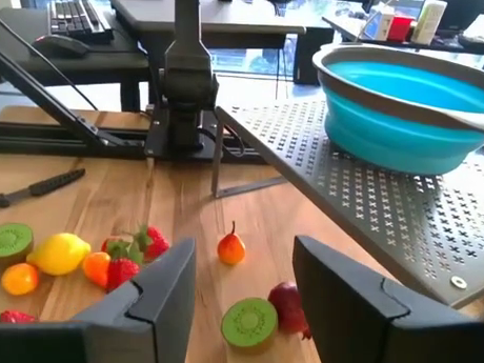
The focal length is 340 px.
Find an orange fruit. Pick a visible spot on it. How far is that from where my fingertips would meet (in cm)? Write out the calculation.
Where the fingertips would meet: at (251, 247), depth ≈ 10.9 cm
Orange fruit: at (18, 278), depth ≈ 32.2 cm
Ahead = object depth − fingertip depth = 32.2 − 10.9 = 21.3 cm
Right of the fingertips ≈ -20.1 cm
Down from the fingertips ≈ 6.6 cm
Straight-line distance = √(ahead² + right² + down²) = √(21.3² + (-20.1)² + 6.6²) = 30.0 cm
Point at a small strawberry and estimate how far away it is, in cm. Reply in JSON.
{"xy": [154, 245], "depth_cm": 38.0}
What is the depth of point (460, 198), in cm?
30.2
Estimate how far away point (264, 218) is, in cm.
46.6
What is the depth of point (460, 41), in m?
2.006
